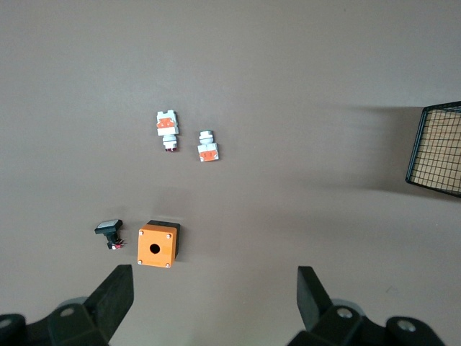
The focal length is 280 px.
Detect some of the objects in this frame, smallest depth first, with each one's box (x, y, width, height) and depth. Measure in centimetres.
1. black wire basket: [406, 102, 55, 96], 54.7 cm
2. orange box: [138, 221, 42, 47], 57.2 cm

